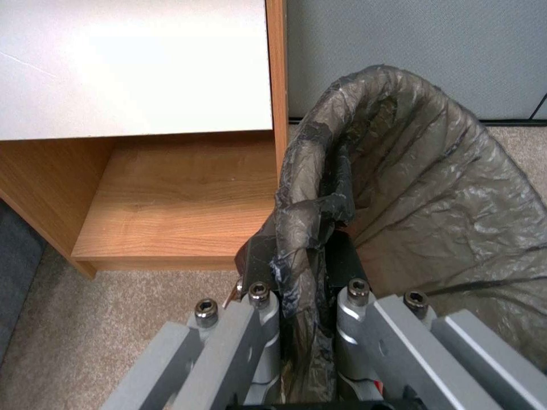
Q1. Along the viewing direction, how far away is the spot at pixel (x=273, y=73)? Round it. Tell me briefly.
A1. About 9 in.

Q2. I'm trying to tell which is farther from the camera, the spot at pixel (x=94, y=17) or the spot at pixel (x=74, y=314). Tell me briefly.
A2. The spot at pixel (x=74, y=314) is the farther one.

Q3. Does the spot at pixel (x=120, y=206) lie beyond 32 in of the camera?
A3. Nope

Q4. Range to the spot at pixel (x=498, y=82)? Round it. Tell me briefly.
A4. I'd say 22 in.

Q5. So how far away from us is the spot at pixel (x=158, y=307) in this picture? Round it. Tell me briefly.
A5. About 18 in from the camera.

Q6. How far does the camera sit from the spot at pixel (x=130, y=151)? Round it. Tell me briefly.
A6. The depth is 21 in.

